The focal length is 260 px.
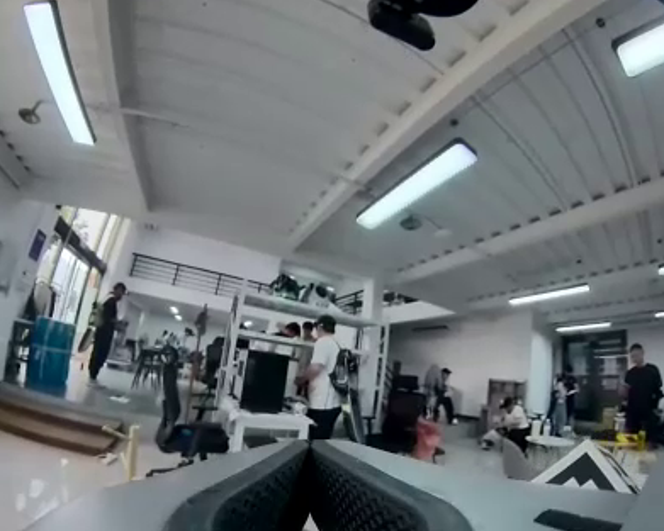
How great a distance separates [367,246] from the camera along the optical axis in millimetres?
3690

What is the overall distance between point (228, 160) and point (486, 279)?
417.5 cm

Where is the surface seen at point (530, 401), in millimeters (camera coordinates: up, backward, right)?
(-2667, -4339, 4361)

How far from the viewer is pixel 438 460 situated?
2.916 metres

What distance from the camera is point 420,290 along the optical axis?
15.471 ft

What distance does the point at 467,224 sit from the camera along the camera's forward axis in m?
2.902

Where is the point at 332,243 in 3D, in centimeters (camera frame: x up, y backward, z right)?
(31.7, -370.2, 0.2)

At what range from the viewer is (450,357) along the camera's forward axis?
19.280 ft

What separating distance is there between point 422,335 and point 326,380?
17.269ft

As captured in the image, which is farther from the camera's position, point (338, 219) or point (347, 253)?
point (347, 253)

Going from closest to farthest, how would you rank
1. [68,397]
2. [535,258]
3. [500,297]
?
[68,397] < [535,258] < [500,297]

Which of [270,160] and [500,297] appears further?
[500,297]

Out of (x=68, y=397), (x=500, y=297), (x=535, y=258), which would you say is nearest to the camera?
(x=68, y=397)

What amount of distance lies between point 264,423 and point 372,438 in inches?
60.08

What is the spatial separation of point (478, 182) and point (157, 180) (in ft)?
10.748

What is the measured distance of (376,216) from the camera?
236.8 cm

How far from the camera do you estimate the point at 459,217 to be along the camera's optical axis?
2.806 meters

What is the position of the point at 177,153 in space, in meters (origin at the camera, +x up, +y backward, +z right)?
(1.132, -2.176, -1.430)

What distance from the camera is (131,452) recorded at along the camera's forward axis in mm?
351

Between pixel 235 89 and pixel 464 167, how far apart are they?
1638 mm

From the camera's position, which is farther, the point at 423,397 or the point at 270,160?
the point at 423,397

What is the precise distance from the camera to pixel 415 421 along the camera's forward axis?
2.491 metres

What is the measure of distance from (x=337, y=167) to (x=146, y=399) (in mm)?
3879
